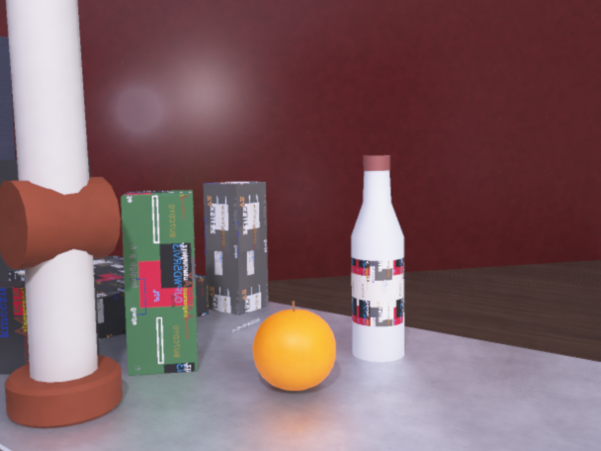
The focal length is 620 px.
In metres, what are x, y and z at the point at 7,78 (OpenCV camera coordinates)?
(-1.096, -0.548, 2.282)

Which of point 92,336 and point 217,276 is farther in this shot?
point 217,276

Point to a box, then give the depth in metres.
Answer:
(235, 245), 0.906 metres

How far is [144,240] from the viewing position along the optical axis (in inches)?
25.98

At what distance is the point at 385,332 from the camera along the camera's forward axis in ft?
2.318

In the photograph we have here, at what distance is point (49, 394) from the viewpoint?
1.779 ft

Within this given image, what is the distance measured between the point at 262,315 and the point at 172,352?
248 millimetres

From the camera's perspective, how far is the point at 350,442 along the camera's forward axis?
1.699ft

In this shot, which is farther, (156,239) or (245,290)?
(245,290)

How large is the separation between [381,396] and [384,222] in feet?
0.624

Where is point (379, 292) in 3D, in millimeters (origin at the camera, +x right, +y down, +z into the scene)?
(88, 74, 701)

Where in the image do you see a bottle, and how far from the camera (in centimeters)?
(378,270), 69.8 centimeters

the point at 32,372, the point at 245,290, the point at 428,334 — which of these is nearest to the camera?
the point at 32,372

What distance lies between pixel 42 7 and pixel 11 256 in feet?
0.725

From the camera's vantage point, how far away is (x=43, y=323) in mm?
556

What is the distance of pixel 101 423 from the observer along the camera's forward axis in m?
0.557

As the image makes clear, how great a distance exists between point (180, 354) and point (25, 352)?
171 mm

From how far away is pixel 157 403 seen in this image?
60.2cm

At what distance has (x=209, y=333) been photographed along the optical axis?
826 millimetres
